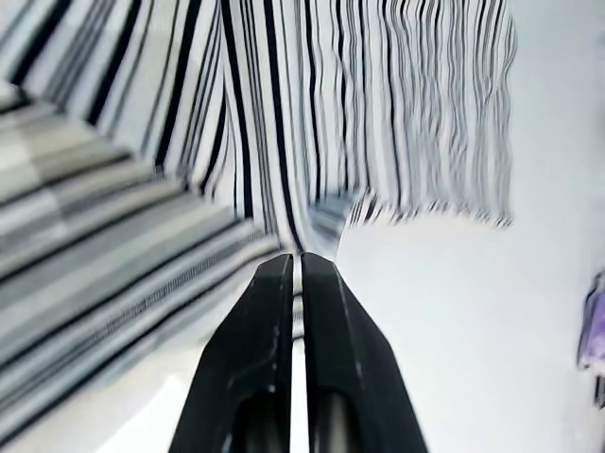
The estimated depth of the spot at x=311, y=77 from the camera is 15.2 cm.
The distance between the lens and the spot at x=237, y=321 is 6.5 cm.
From the spot at x=340, y=294 to the spot at x=311, y=77 it is 13.0 cm.
Relative to the spot at x=340, y=294, the spot at x=379, y=163 is further back by 11.9 cm.
The spot at x=334, y=123 sits 16.4 cm from the camera.
The z-distance from the camera to the spot at x=264, y=216 is 13.7 cm.
